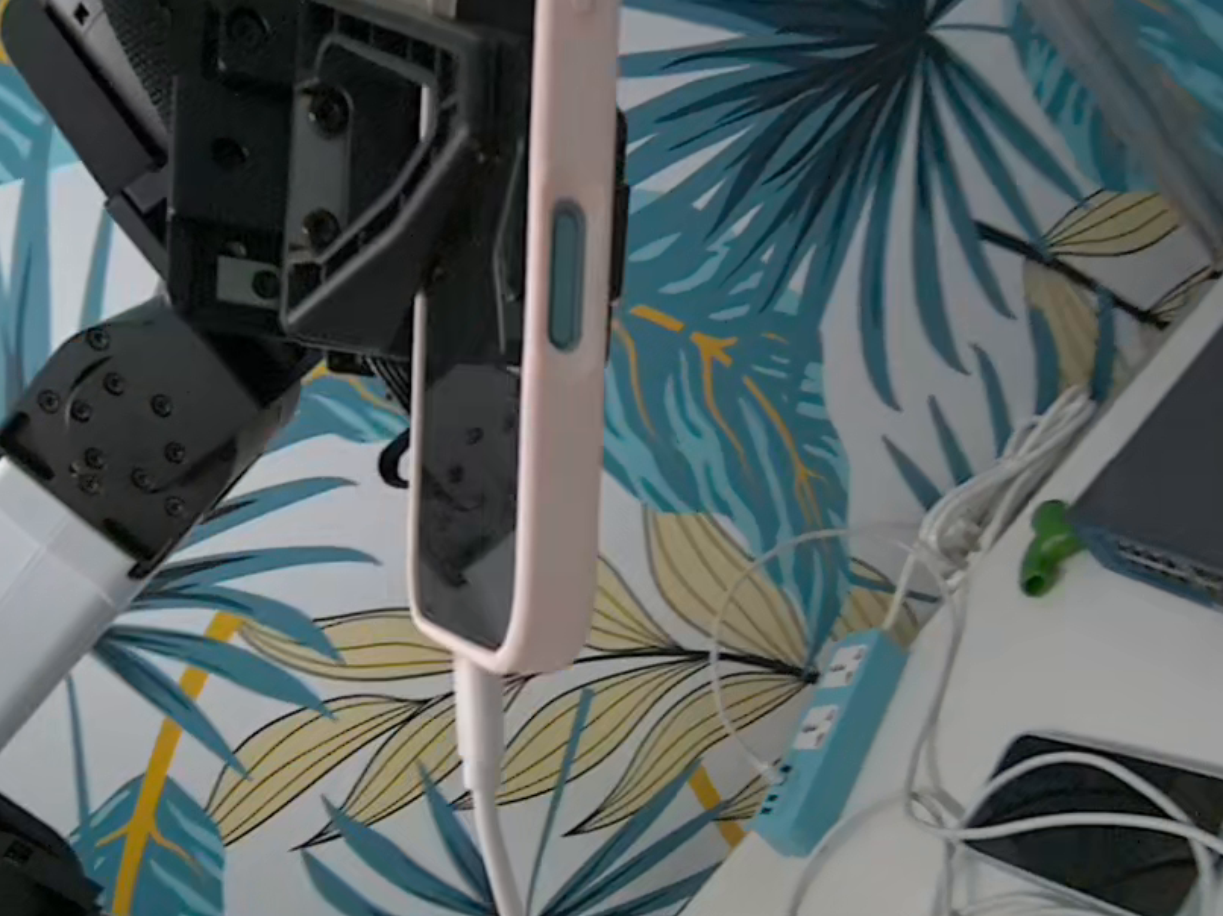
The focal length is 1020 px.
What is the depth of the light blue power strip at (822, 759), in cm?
68.6
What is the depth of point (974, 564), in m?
0.751
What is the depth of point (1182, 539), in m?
0.527
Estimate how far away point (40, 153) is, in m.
0.619
